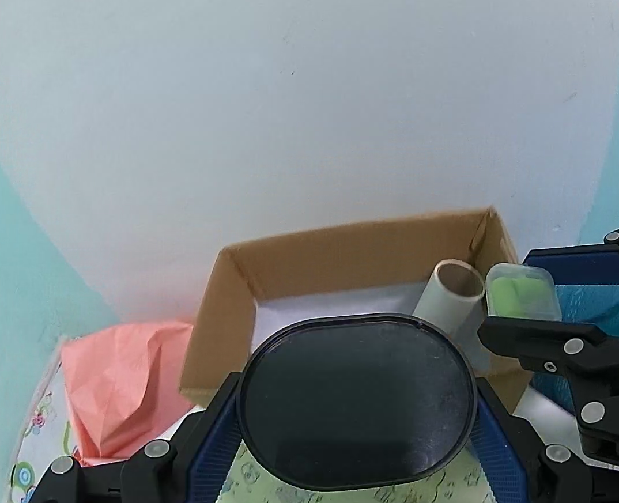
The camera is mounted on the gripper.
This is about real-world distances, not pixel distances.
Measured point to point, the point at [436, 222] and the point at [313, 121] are 14.4 centimetres apart.
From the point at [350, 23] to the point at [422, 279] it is 21.6 centimetres.
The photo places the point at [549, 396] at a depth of 25.8 centimetres.
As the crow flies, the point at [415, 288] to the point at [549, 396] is 17.4 centimetres.
